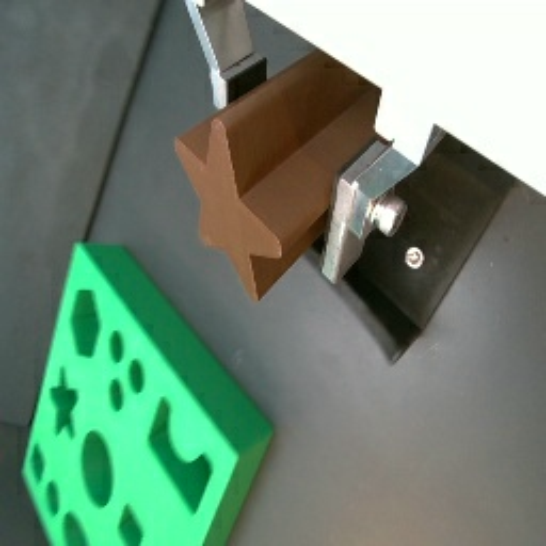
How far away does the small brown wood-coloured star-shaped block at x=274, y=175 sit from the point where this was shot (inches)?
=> around 5.0 inches
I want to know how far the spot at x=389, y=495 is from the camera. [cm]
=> around 21.7 centimetres
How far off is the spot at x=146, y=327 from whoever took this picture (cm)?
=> around 28.0 centimetres
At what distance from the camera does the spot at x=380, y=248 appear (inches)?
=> around 8.4 inches
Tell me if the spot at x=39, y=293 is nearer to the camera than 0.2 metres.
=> no
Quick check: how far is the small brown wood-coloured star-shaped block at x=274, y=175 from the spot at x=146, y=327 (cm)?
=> around 19.6 centimetres
